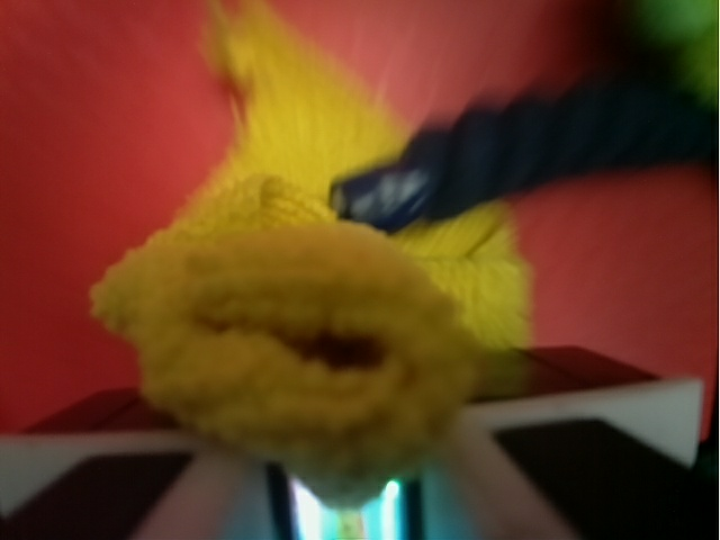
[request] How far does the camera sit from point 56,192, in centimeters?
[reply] about 7.6 cm
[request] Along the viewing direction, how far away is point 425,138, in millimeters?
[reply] about 77 mm
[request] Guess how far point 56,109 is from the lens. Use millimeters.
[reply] about 73 mm
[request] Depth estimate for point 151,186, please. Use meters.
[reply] about 0.076 m
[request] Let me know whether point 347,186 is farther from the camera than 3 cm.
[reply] yes
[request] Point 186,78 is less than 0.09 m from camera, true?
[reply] yes
